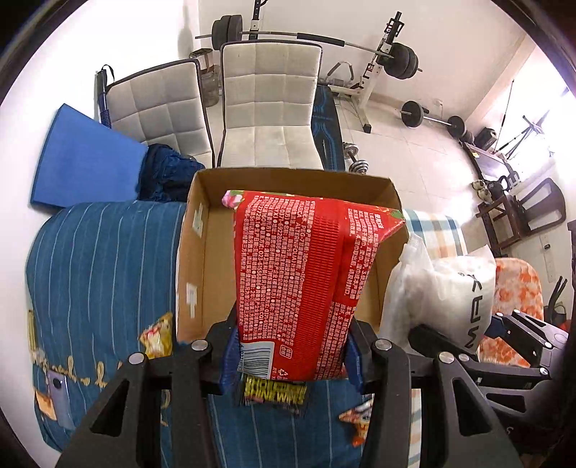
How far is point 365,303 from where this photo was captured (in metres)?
0.354

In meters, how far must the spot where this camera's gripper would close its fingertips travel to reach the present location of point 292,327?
0.043

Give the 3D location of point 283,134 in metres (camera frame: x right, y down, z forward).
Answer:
(-0.029, -0.461, 0.859)

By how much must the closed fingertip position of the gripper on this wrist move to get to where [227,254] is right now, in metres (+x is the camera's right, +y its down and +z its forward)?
(-0.105, -0.016, 0.225)

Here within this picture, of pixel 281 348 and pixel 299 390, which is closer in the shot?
pixel 281 348

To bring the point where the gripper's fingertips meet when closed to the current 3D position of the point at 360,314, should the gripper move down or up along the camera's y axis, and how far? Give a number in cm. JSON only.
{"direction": "down", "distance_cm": 8.6}

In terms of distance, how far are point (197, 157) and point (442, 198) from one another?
1.687 m

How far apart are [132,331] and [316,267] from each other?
372 mm

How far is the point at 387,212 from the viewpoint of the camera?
0.085m

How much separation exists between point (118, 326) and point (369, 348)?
0.402 metres

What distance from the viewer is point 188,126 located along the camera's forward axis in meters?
0.659

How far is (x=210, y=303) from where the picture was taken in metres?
0.323

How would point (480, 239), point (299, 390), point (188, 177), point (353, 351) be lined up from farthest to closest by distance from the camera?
1. point (480, 239)
2. point (188, 177)
3. point (299, 390)
4. point (353, 351)

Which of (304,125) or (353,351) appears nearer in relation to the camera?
(353,351)

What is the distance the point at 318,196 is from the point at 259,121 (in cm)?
66.1

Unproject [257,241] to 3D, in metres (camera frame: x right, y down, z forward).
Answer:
(-0.012, -0.001, 0.080)

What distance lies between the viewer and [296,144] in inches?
33.36

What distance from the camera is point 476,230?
1.385 meters

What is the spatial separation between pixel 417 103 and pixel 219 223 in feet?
6.817

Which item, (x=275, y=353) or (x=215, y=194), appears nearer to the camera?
(x=275, y=353)

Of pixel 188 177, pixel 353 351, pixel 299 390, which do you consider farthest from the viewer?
pixel 188 177

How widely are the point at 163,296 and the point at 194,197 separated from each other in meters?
0.172

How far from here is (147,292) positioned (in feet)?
1.022

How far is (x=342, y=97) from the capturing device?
5.451ft

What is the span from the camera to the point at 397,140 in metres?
1.557

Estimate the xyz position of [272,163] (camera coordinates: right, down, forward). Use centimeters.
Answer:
(-7.0, -30.2, 80.1)

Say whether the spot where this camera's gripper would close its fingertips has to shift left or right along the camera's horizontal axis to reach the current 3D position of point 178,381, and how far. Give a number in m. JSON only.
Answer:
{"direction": "left", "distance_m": 0.035}
